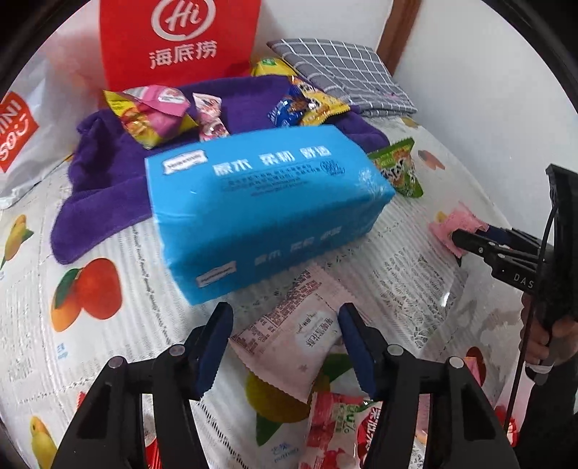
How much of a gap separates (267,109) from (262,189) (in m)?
0.229

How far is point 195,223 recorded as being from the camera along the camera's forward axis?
97 millimetres

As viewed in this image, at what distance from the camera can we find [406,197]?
228 mm

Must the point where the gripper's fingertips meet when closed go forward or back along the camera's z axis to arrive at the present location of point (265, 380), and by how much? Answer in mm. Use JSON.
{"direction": "back", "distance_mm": 28}

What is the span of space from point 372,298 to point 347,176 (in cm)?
9.1

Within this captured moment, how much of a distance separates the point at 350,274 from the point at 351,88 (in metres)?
0.355

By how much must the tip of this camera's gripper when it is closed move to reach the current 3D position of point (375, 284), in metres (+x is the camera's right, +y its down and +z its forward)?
(0.071, -0.008, 0.032)

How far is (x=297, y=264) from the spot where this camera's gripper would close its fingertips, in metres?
0.038

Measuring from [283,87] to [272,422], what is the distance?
1.354 ft

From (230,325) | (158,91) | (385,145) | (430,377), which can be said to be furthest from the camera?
(385,145)

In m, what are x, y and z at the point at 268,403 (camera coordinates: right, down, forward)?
(-0.010, 0.090, 0.109)

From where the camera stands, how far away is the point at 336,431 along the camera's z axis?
9.2cm

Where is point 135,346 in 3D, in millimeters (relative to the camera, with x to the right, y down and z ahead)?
(-96, 62, 109)

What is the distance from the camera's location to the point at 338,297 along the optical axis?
0.422 feet

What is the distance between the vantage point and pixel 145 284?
0.131 meters

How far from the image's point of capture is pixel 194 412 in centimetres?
9.8

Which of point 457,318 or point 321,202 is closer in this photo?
point 321,202

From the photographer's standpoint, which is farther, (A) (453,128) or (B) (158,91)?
(A) (453,128)

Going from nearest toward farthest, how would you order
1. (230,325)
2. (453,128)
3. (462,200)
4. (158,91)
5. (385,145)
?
(230,325) < (158,91) < (385,145) < (462,200) < (453,128)

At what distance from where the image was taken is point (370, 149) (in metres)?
0.217

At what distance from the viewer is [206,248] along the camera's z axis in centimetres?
9.5

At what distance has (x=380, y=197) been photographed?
0.447 feet

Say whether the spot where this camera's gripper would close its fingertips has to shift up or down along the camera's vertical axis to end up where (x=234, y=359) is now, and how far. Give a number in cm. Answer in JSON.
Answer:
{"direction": "down", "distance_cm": 3.1}

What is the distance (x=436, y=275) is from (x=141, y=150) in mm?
333

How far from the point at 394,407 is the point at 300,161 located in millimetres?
130

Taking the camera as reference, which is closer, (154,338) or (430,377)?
(430,377)

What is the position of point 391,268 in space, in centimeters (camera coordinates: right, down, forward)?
(8.9, 1.5, 17.3)
